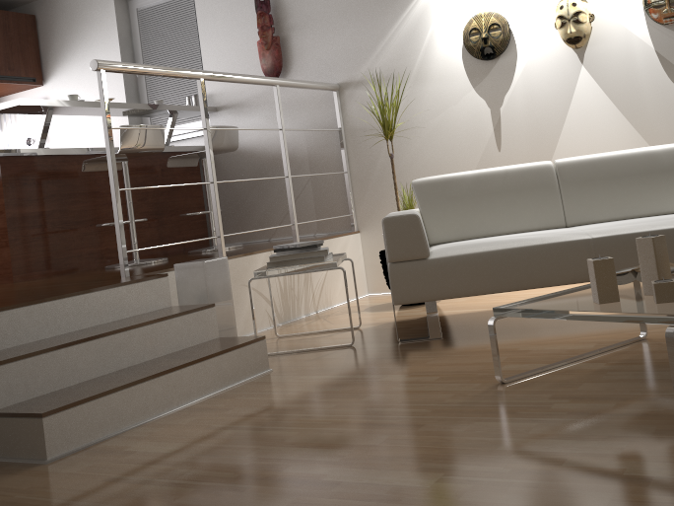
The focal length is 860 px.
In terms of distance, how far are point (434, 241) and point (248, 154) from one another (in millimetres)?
2448

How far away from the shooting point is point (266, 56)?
619 centimetres

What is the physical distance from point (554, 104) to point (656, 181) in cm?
114

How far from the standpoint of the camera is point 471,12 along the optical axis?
5456 millimetres

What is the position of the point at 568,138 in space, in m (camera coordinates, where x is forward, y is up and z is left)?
(5.26, 0.70, -1.41)

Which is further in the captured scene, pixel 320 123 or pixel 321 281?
pixel 320 123

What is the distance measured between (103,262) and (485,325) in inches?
107

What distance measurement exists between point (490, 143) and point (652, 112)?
1.00 metres

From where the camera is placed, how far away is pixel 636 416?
239 centimetres

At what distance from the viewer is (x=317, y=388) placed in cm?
327

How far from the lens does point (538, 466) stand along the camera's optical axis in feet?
6.88

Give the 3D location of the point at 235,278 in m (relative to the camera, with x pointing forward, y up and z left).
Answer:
(4.80, -0.14, 0.56)

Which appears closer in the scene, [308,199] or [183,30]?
[308,199]

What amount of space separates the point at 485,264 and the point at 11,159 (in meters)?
2.96

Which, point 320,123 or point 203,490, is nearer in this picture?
point 203,490

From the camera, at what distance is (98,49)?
280 inches

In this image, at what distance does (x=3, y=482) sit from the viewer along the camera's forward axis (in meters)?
2.55

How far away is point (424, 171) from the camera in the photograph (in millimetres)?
5761

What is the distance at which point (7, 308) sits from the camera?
319 centimetres

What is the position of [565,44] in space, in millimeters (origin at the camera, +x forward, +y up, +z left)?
(5193, 1266, -1391)

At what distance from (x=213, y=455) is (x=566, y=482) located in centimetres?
104

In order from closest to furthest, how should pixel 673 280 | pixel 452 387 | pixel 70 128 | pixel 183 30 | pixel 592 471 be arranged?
pixel 592 471
pixel 673 280
pixel 452 387
pixel 183 30
pixel 70 128

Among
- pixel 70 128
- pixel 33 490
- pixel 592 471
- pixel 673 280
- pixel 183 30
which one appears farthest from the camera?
pixel 70 128
